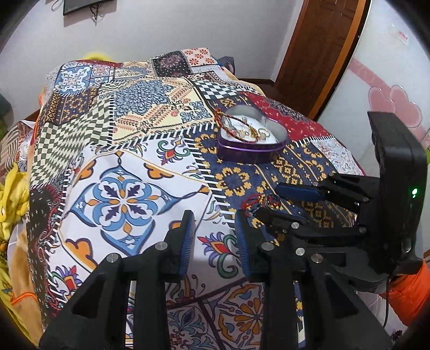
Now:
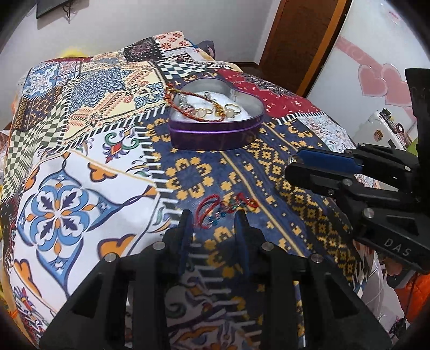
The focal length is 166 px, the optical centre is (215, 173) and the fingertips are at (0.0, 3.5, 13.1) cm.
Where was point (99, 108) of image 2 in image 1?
[149, 117]
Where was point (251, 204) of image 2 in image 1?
[277, 203]
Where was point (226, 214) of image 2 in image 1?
[260, 209]
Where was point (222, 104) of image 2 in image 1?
[256, 128]
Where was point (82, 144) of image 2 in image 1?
[136, 147]
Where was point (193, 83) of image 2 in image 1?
[232, 108]
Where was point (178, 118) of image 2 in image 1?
[224, 136]
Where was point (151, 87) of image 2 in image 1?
[194, 105]
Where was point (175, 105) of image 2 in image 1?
[223, 126]
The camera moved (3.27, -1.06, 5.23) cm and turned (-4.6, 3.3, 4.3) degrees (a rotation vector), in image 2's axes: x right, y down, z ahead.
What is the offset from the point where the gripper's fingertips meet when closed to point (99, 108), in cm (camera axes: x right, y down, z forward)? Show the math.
In image 1: (149, 117)
Lens distortion: too large to triangulate
Estimated depth ≈ 17.5 cm
Right of the camera ≈ -16.1 cm
Down from the camera ≈ -9.1 cm
From the fingertips = (right, down, depth) - fingertips = (-16.1, -9.1, 17.5) - (0.0, 3.5, 13.1) = (-16.1, -12.6, 4.4) cm
Between the fingers? no
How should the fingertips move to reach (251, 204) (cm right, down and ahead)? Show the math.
In image 1: (277, 203)
Lens distortion: small
With the camera's turn undone = (277, 203) rotated by (4.6, -3.3, -4.3) degrees = (267, 185)
Shift in y = 185 - 204 = -19 px
Pixels from centre = 185 - 173 = 12 px
Depth = (focal length · move down - pixels from centre · move ahead) / shift = (166 · (-1.06) - 12 · 5.23) / (-19) = (-175.96 - 62.76) / (-19) = -238.72 / (-19) = 12.6 cm
Right of the camera = (x - centre x) · depth / focal length = (251 - 215) · 12.6 / 166 = 2.7 cm
Down from the camera = (y - centre y) · depth / focal length = (204 - 173) · 12.6 / 166 = 2.4 cm
From the fingertips = (right, down, depth) - fingertips = (2.7, 2.4, 12.6) - (0.0, 3.5, 13.1) = (2.7, -1.1, -0.5) cm
Between the fingers? maybe
